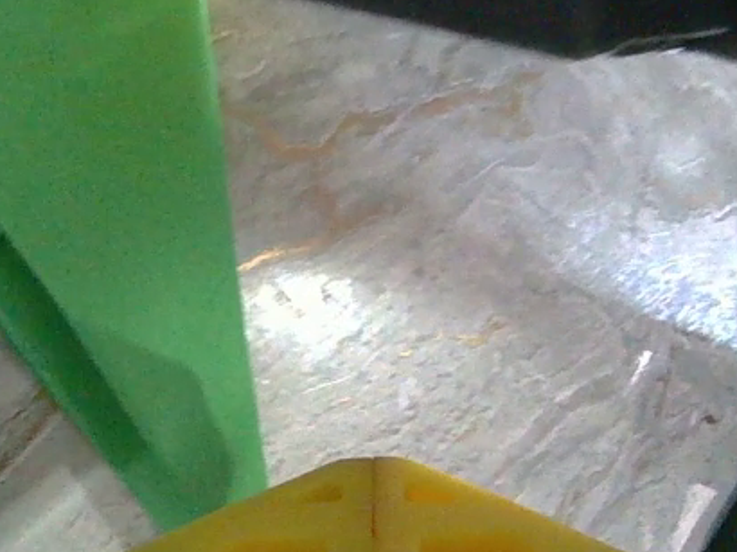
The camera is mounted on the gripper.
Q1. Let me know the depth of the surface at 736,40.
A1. The camera sees the surface at 736,40 at a depth of 6.6 centimeters.

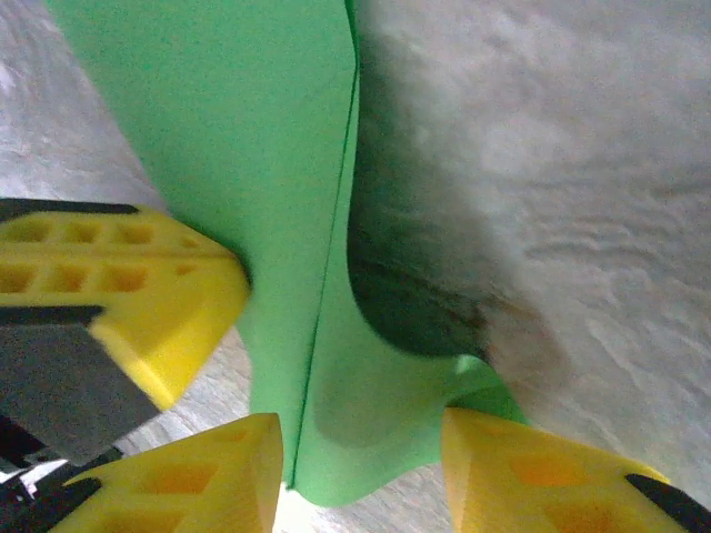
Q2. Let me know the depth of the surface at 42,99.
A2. The camera sees the surface at 42,99 at a depth of 17.8 centimeters.

